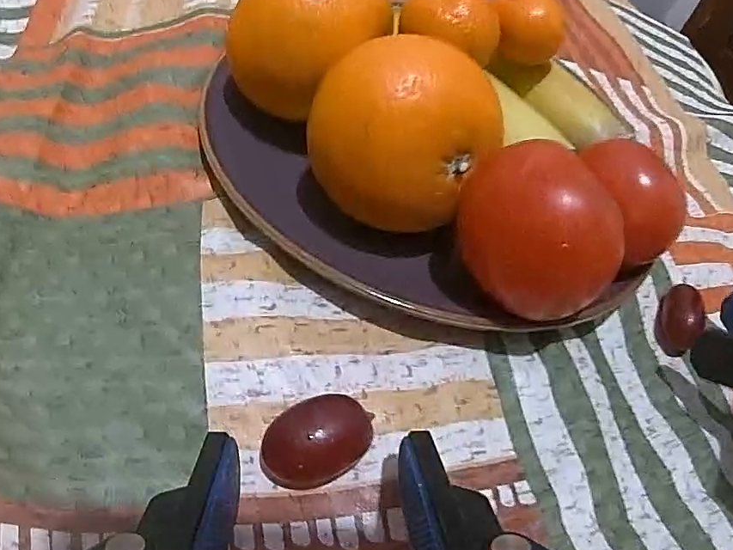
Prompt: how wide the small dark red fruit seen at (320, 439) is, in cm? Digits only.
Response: 2.1

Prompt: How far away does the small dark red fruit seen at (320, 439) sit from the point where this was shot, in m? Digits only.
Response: 0.124

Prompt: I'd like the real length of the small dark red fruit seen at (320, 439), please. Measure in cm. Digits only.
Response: 2.9

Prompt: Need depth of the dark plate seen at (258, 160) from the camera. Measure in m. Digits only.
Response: 0.176

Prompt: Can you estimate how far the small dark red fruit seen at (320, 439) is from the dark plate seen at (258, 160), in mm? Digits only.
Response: 100

